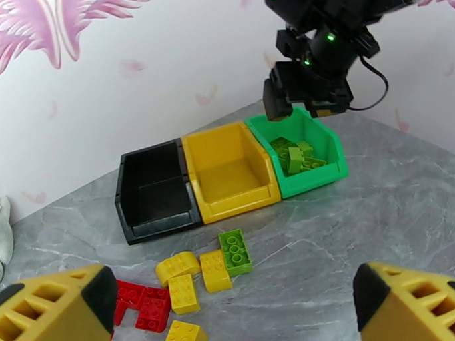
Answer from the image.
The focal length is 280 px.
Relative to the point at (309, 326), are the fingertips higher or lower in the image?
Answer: higher
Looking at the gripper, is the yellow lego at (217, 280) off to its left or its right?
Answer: left
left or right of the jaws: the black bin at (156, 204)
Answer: left
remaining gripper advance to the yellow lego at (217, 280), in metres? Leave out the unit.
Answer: 0.147
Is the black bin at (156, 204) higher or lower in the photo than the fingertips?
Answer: higher
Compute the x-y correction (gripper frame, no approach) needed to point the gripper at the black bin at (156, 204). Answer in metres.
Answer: left 0.143; down 0.232
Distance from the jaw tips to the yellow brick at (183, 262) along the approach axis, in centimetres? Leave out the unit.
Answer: 17.7
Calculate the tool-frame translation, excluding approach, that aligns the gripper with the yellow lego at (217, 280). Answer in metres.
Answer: left 0.025; down 0.210
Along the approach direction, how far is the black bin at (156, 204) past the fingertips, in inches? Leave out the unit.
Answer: 12.7
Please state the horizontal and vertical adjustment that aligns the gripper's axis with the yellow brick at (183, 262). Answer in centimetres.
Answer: left 7.1; down 21.3
